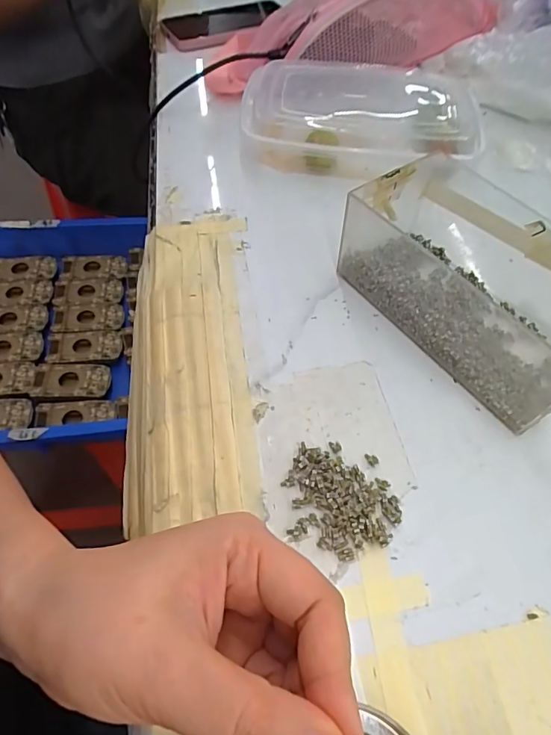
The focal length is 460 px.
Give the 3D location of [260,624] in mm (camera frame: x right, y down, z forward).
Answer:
(-6, 98, 175)

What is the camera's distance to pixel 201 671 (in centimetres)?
13.1

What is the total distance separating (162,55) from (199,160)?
0.216m

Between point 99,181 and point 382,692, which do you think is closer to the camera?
point 382,692

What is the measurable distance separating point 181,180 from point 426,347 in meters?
0.265

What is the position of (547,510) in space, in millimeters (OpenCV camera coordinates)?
(153, 81, 258)

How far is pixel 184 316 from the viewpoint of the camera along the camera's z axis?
31.8cm

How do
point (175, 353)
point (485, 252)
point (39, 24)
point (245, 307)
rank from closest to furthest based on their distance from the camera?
point (175, 353) < point (245, 307) < point (485, 252) < point (39, 24)

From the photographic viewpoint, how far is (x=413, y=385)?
0.987 ft

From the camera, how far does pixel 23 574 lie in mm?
166

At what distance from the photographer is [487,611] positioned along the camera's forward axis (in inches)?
9.04

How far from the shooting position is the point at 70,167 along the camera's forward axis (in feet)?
2.592

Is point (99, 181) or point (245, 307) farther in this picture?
point (99, 181)

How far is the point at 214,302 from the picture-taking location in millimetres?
327

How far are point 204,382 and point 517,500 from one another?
0.196 metres

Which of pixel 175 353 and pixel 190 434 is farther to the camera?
pixel 175 353

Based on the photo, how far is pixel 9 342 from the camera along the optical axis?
63.5cm

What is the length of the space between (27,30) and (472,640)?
855 millimetres

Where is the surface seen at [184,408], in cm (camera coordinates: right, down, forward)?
(-5.6, 2.5, 28.0)

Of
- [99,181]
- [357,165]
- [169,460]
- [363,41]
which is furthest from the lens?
[99,181]

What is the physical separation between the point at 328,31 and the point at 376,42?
0.218 ft

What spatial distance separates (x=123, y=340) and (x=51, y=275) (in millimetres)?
178

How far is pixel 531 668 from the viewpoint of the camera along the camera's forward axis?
0.217 m
